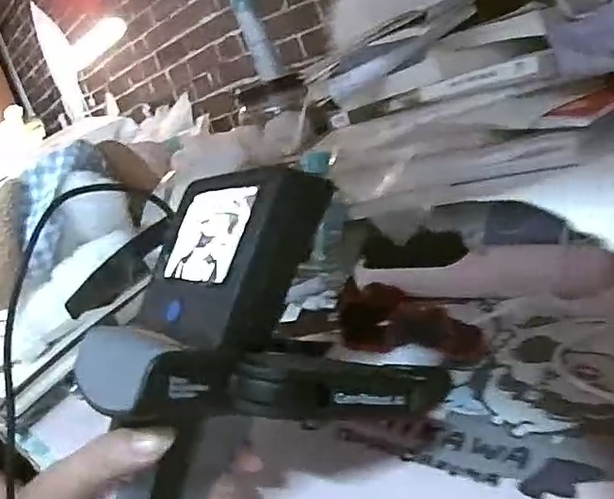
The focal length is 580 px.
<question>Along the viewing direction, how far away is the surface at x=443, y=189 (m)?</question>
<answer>0.413m.</answer>
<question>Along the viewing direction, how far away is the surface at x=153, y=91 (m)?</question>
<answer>1.264m.</answer>
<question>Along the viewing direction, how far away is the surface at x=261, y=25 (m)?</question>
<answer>0.875m.</answer>
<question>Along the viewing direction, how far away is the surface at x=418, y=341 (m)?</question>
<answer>0.308m.</answer>
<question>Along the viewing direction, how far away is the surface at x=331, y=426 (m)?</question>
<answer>0.316m.</answer>
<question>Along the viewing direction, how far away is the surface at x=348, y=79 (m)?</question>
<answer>0.504m.</answer>
